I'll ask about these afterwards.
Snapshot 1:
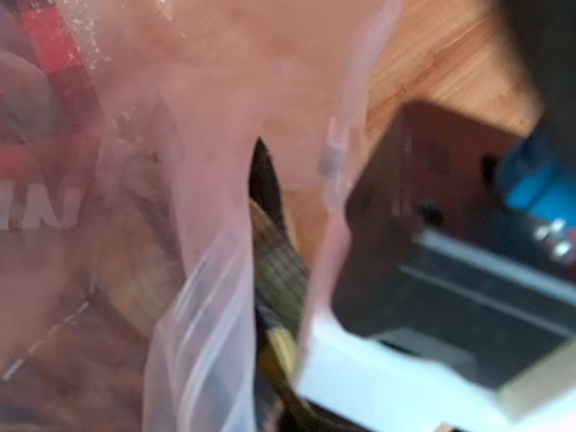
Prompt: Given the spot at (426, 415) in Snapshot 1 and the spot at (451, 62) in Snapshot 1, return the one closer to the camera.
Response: The spot at (426, 415) in Snapshot 1

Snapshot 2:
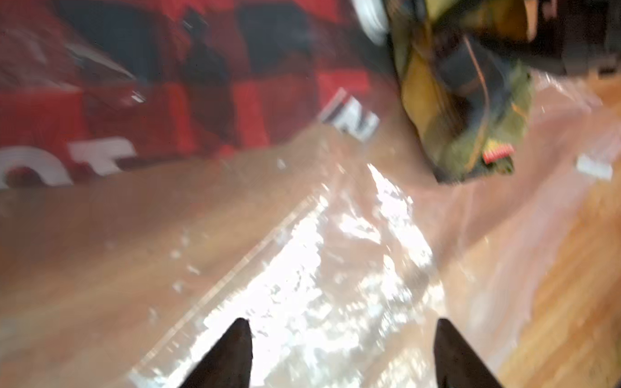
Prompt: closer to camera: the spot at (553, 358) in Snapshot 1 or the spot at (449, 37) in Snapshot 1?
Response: The spot at (553, 358) in Snapshot 1

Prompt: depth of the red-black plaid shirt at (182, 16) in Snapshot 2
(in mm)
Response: 145 mm

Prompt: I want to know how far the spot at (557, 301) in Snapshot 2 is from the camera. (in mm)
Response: 283 mm

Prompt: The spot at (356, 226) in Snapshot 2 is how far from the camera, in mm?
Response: 223 mm

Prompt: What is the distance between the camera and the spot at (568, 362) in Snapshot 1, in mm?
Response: 87 mm

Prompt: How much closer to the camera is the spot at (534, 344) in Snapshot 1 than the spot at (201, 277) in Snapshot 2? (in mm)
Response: 103 mm

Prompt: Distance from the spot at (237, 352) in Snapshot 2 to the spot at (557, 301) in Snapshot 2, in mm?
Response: 327 mm

